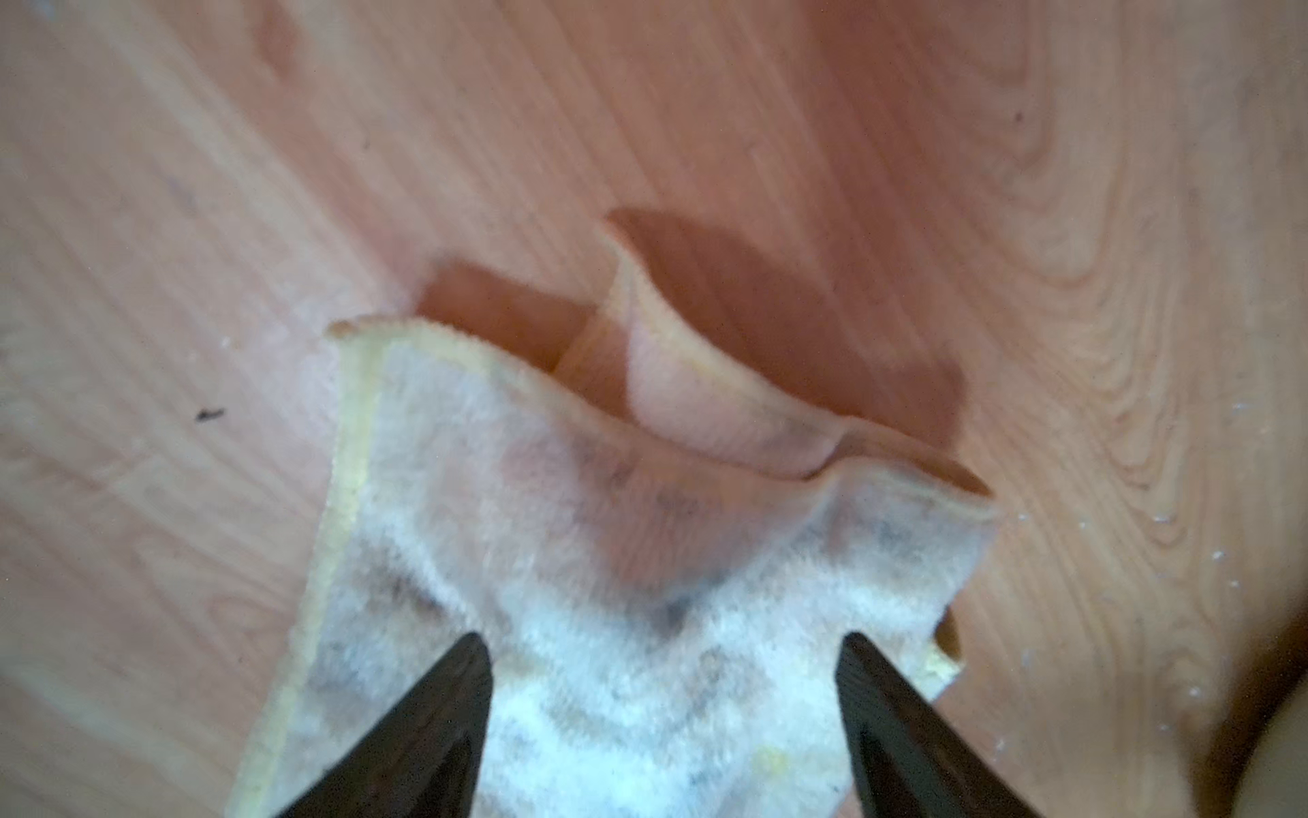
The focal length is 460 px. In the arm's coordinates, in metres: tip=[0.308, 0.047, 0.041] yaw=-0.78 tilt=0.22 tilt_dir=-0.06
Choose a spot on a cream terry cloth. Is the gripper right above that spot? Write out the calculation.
Cream terry cloth: at (633, 515)
Going straight down, the gripper lands at: (649, 589)
Gap right in the image ≈ -0.003 m
Gap up in the image ≈ 0.018 m
Image right, in the arm's axes = (cos(yaw), sin(yaw)) = (cos(-0.78), sin(-0.78)) = (0.711, -0.703)
Image up, in the arm's axes = (-sin(yaw), cos(yaw)) = (0.703, 0.711)
Move = gap right × image right + gap up × image up = -0.003 × (0.711, -0.703) + 0.018 × (0.703, 0.711) = (0.011, 0.015) m
Goal = tip + move = (0.308, 0.047) + (0.011, 0.015) = (0.319, 0.062) m
Distance to move = √(0.011² + 0.015²) = 0.019 m
Lined up (within 0.02 m)? 0.019 < 0.02, so yes
